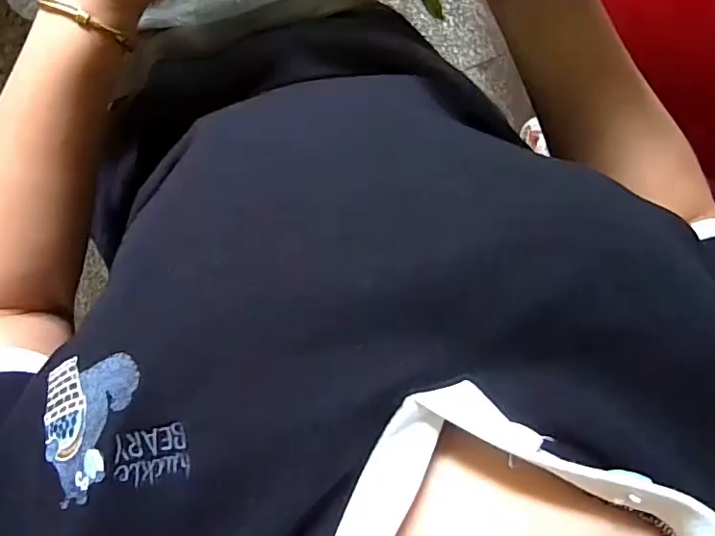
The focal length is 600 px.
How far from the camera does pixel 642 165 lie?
311 millimetres

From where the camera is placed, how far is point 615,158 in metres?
0.310

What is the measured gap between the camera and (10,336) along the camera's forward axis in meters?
0.246

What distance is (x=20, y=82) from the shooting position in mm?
255

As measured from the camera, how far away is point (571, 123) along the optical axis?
31.1cm

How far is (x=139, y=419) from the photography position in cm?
15.3

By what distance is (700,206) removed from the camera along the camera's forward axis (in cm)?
32.1

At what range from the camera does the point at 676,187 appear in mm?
315

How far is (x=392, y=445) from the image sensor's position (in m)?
0.162
